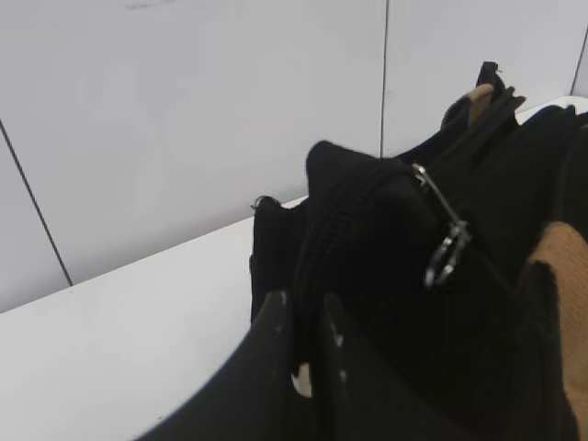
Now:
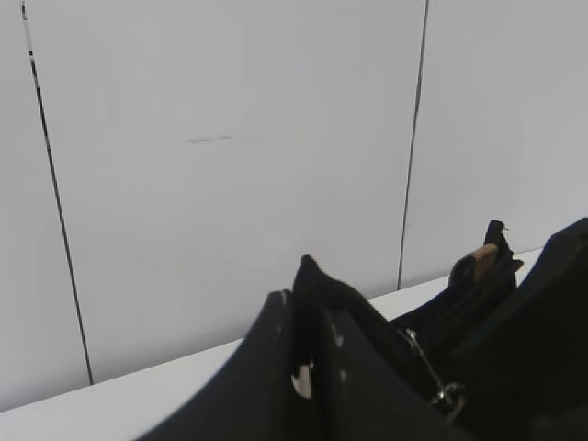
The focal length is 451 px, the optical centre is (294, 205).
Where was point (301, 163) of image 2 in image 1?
[265, 29]
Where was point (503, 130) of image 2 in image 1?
out of view
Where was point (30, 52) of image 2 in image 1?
out of view
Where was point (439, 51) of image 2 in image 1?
out of view
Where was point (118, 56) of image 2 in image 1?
out of view
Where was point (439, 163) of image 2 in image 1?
[420, 22]
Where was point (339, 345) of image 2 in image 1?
on the gripper
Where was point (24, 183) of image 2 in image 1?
out of view
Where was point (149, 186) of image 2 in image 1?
[89, 69]
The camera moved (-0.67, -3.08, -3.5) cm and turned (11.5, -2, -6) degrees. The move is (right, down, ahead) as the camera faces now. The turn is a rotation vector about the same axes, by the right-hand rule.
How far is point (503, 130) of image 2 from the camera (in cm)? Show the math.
Match in image 1: out of view, so can't triangulate
Depth ≈ 58.7 cm
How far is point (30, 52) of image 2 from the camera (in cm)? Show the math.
Match in image 1: out of view, so can't triangulate
Depth ≈ 33.2 cm
